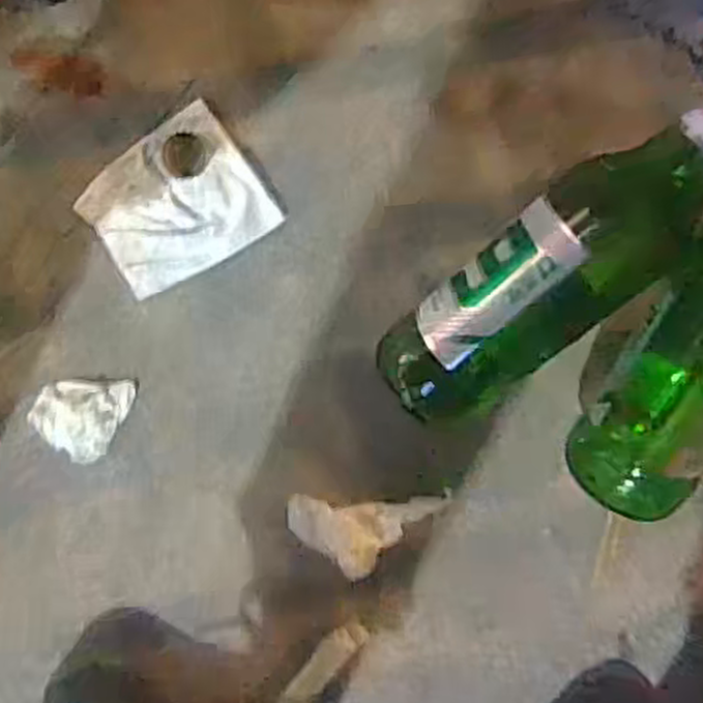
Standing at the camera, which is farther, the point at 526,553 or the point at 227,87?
the point at 526,553

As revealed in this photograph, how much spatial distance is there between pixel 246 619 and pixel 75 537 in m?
0.120

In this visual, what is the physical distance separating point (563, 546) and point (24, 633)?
13.64 inches

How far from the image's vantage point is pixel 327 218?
483 millimetres

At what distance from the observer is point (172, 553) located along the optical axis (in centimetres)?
52.8

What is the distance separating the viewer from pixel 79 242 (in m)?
0.463

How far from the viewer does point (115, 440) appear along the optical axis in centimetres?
49.3

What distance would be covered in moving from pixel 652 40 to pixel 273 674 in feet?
1.484

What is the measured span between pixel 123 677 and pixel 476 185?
0.366 meters

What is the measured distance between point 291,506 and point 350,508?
36mm

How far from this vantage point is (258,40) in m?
0.454

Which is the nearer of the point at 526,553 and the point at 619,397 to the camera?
the point at 619,397

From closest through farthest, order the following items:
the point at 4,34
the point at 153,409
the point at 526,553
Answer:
the point at 4,34, the point at 153,409, the point at 526,553

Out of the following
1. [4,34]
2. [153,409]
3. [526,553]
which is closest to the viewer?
[4,34]

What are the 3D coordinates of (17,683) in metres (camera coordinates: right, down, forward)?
(-0.216, 0.211, 0.534)

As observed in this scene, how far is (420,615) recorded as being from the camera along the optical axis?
553 millimetres

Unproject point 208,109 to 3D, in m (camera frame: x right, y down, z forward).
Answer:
(-0.084, -0.143, 0.458)

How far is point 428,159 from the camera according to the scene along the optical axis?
48.1cm

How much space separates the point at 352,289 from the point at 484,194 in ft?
0.318

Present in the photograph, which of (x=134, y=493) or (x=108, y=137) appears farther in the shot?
(x=134, y=493)

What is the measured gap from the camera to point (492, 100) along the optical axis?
479 mm

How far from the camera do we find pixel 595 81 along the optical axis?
480 millimetres

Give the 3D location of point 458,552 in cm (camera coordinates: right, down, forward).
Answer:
(6.4, 12.3, 54.5)
